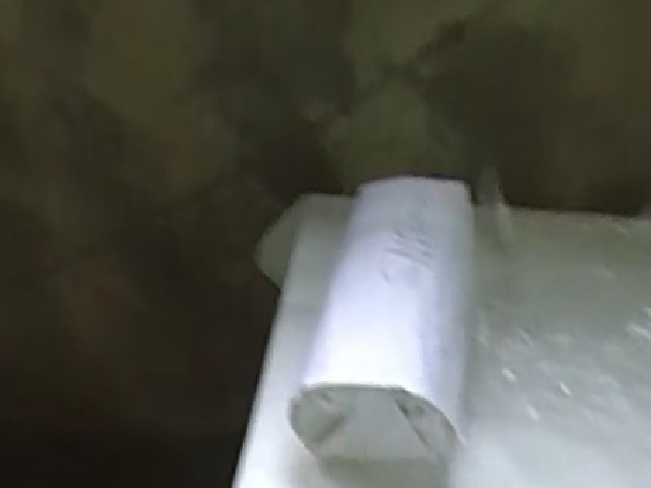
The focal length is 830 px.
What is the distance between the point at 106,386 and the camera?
3.980 feet

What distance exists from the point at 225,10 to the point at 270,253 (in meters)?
0.28

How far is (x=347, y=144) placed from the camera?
0.92 meters

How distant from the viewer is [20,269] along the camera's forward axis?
1184 millimetres

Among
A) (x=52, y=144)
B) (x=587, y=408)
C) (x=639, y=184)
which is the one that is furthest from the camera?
(x=52, y=144)

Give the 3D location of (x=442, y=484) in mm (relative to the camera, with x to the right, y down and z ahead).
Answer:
(78, 161, 568)

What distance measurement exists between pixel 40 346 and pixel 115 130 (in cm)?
39.1

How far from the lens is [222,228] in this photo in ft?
3.60

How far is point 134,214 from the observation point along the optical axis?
3.665 ft

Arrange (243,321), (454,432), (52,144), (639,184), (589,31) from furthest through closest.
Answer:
(243,321) → (52,144) → (639,184) → (589,31) → (454,432)

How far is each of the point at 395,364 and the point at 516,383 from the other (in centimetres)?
13.0

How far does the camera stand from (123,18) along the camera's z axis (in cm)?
92.8

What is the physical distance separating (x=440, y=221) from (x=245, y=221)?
1.517 feet

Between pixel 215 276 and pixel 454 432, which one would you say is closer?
pixel 454 432

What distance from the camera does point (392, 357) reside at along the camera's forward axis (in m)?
0.54

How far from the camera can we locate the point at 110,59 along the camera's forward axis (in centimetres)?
94.8

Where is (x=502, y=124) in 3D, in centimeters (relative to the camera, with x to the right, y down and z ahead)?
(18.8, -12.7, 89.0)

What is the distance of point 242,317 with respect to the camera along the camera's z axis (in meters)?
1.17

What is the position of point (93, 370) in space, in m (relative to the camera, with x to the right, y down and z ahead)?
(-0.339, 0.185, 1.213)

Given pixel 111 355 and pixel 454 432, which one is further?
pixel 111 355

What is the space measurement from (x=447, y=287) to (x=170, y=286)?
61.5cm

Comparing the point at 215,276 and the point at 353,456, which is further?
the point at 215,276

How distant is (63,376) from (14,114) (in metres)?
0.40
